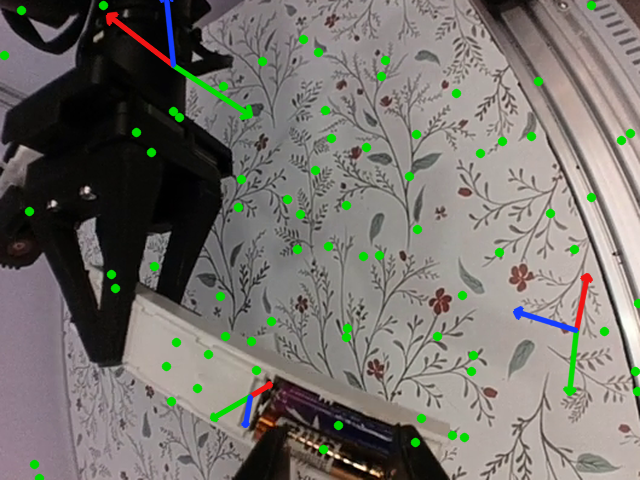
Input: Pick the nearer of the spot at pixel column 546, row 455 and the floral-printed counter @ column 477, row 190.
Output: That would be the spot at pixel column 546, row 455.
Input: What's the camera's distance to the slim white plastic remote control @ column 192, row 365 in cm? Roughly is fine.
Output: Somewhere near 13 cm.
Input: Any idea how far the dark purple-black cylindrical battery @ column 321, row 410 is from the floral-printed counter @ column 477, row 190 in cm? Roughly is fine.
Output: About 24 cm.
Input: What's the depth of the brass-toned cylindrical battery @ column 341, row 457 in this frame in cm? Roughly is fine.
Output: Maybe 11 cm.
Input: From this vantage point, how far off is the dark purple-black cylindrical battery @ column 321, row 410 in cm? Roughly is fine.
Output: Approximately 12 cm.
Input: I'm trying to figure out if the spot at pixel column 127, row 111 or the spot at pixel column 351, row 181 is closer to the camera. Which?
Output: It's the spot at pixel column 127, row 111.
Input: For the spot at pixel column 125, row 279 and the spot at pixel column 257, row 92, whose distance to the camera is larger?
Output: The spot at pixel column 257, row 92, it's more distant.
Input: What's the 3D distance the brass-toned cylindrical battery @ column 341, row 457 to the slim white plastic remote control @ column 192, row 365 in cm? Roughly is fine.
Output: roughly 6 cm
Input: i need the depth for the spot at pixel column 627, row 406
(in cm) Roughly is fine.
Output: It's 21 cm away.
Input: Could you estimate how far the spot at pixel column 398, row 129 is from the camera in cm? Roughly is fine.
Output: 35 cm from the camera.
